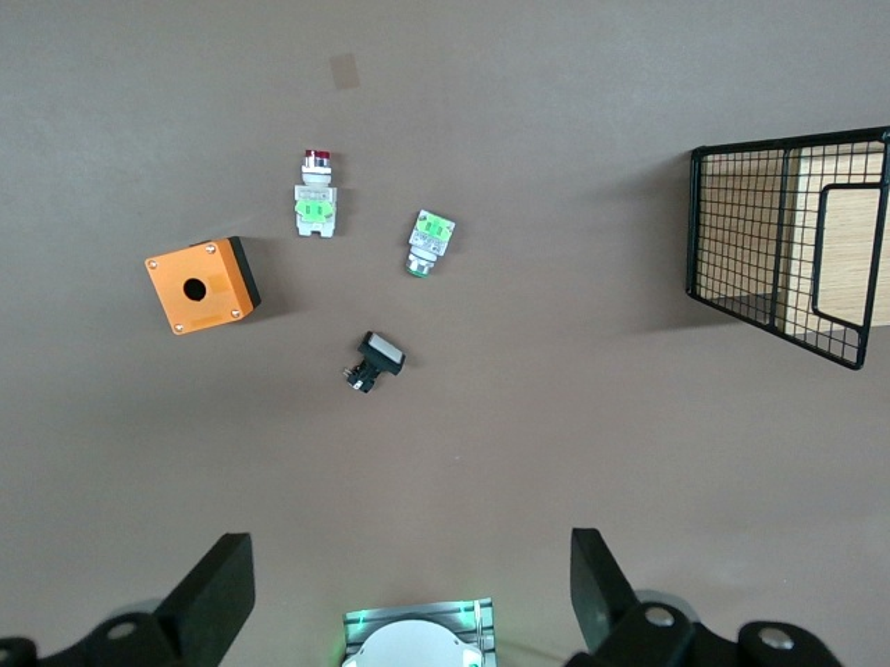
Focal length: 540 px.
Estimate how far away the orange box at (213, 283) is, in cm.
51.1
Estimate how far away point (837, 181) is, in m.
0.401
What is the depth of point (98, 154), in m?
0.531
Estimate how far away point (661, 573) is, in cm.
70.8
